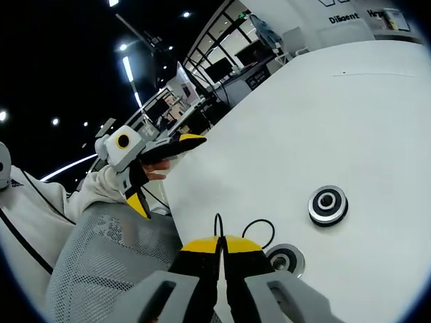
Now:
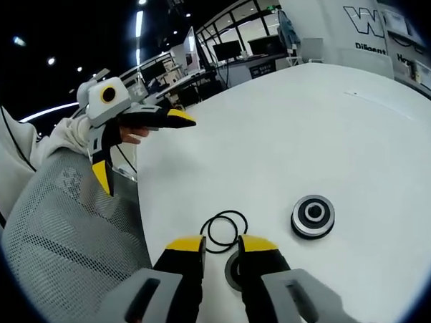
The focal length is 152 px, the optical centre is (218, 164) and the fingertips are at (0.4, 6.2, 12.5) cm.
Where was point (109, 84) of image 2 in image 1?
[120, 132]
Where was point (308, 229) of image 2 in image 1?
[324, 218]
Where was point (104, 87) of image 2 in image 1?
[117, 136]
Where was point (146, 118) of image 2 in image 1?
[162, 150]
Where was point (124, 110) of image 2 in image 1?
[142, 150]
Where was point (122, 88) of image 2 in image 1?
[133, 133]
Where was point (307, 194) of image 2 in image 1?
[318, 187]
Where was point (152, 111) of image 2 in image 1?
[166, 142]
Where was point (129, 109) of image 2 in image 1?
[145, 148]
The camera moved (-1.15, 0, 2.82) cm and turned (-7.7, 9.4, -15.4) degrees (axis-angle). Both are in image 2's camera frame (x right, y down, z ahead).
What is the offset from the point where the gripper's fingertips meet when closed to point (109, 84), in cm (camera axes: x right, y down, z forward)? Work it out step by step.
Match in image 1: (120, 132)
Lens distortion: too large to triangulate
Depth by eye ≈ 15.7 cm
Right of the camera ≈ -16.2 cm
Down from the camera ≈ -11.9 cm
Offset = (right, down, depth) − fingertips = (-16.2, -11.9, 15.7) − (0.4, 6.2, 12.5) = (-16.6, -18.1, 3.2) cm
Between the fingers? no
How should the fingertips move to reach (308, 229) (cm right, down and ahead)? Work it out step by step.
Match in image 1: (324, 218)
Lens distortion: significant, but it mostly cancels in the depth
Without the rotation = (324, 218) rotated by (7.7, -9.4, 15.4) degrees = (274, 212)
Disparity in x = 274 − 308 = -34 px
Pixels from centre = 274 − 218 = 56 px
Depth = (focal length × move right − pixels from centre × move ahead) / disparity = (152 × (-1.15) − 56 × 2.82) / (-34) = (-174.8 − 157.92) / (-34) = -332.72 / (-34) = 9.8 cm
Right of the camera ≈ 7.2 cm
Down from the camera ≈ 5.3 cm
Offset = (right, down, depth) − fingertips = (7.2, 5.3, 9.8) − (0.4, 6.2, 12.5) = (6.8, -0.9, -2.7) cm
Between the fingers? no
